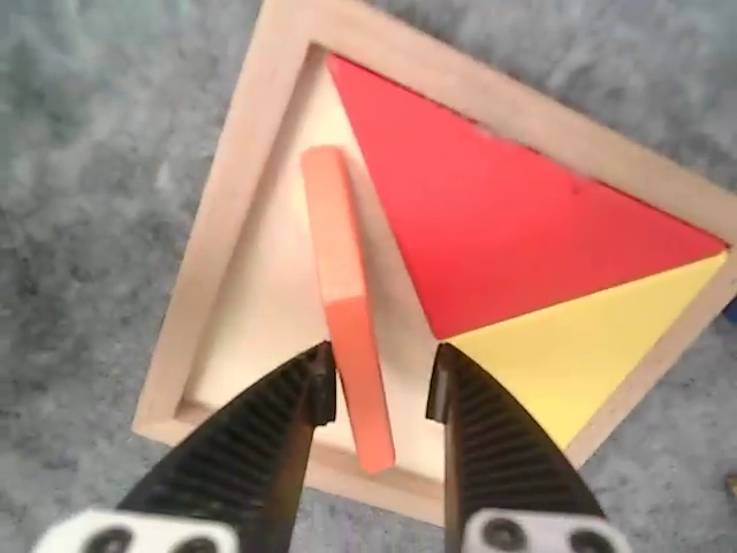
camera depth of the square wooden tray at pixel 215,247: 11.9 centimetres.
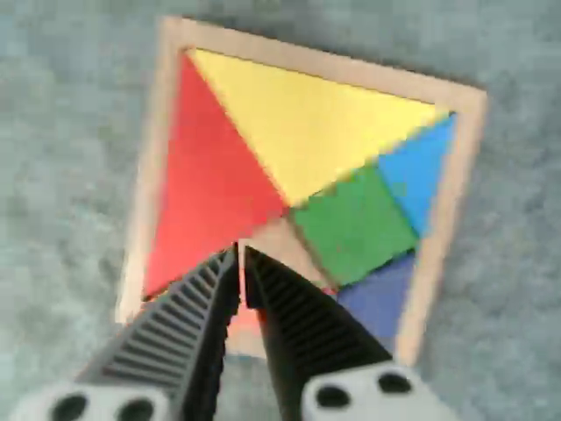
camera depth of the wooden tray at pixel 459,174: 14.7 centimetres.
